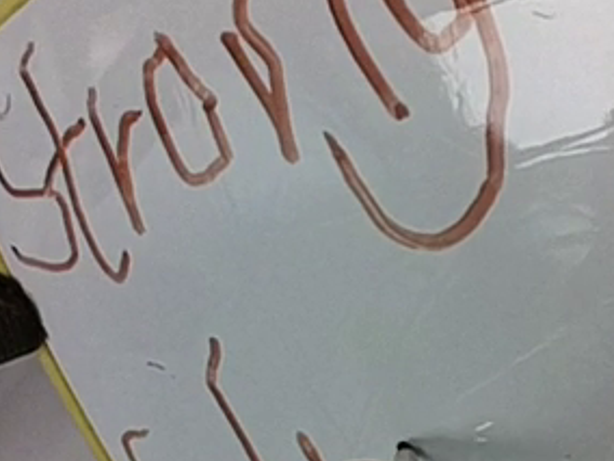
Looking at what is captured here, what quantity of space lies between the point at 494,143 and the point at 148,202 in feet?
0.25

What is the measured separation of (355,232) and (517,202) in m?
0.03

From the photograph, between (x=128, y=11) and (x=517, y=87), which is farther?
(x=128, y=11)

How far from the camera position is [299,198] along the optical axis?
0.14 m

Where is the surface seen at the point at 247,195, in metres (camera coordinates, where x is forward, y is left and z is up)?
(0.143, 0.011, 0.007)

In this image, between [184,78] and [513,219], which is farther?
[184,78]

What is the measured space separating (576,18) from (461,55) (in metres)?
0.02

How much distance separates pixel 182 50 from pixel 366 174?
0.04m

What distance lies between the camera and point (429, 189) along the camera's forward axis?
0.404 feet

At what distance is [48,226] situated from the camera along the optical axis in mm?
175

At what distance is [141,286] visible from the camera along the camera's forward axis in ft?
0.55

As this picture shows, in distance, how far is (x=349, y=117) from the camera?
0.13 meters

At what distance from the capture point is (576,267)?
11.4 cm

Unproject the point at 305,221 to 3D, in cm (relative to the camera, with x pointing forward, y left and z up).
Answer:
(13.8, 0.0, 0.2)

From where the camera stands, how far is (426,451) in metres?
0.14

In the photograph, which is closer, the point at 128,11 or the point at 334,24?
the point at 334,24

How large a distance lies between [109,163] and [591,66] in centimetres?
10.1

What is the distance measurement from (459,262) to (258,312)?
46 millimetres

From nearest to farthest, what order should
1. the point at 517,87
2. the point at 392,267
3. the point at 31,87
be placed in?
the point at 517,87
the point at 392,267
the point at 31,87

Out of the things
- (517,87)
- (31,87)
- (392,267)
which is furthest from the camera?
(31,87)

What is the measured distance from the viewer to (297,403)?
15.5 centimetres

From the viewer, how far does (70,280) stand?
0.18 m

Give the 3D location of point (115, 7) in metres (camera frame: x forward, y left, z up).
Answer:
(0.143, 0.039, 0.045)
